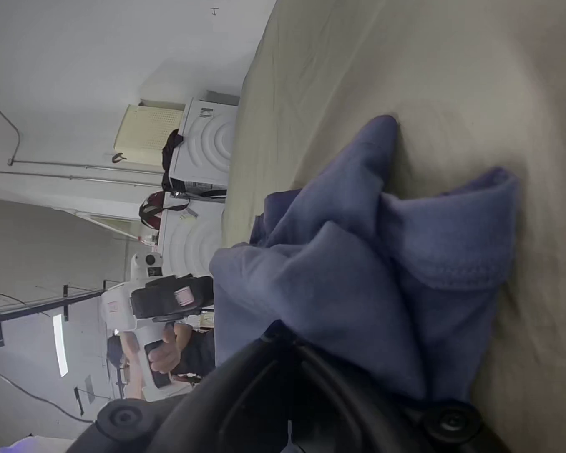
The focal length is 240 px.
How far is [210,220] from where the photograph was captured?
1200mm

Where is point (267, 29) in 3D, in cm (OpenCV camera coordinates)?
(-6.6, -70.4, 66.0)

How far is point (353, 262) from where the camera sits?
70 millimetres

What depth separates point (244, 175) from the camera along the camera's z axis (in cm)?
54.1

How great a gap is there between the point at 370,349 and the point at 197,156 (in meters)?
1.343

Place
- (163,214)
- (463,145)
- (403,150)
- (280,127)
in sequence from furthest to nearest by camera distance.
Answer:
1. (163,214)
2. (280,127)
3. (403,150)
4. (463,145)

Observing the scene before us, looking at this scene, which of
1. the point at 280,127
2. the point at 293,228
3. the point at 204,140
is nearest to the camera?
the point at 293,228

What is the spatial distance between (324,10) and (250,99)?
0.571m

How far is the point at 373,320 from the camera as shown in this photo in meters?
0.062

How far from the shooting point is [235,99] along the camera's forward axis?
1.471 m

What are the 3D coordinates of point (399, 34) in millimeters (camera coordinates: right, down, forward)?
(50, -84, 72)

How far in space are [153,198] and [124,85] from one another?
0.916 metres

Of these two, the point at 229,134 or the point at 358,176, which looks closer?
the point at 358,176

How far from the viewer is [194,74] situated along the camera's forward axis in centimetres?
121.3

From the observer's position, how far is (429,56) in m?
0.059

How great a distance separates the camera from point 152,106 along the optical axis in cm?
148.3

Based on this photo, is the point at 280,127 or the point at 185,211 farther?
the point at 185,211

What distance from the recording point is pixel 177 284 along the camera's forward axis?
242 mm

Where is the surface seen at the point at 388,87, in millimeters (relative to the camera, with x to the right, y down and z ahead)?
(45, -60, 83)

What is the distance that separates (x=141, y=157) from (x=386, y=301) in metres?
1.756

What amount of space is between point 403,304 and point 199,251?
3.912 ft

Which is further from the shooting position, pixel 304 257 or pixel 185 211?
pixel 185 211

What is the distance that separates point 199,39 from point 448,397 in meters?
1.458
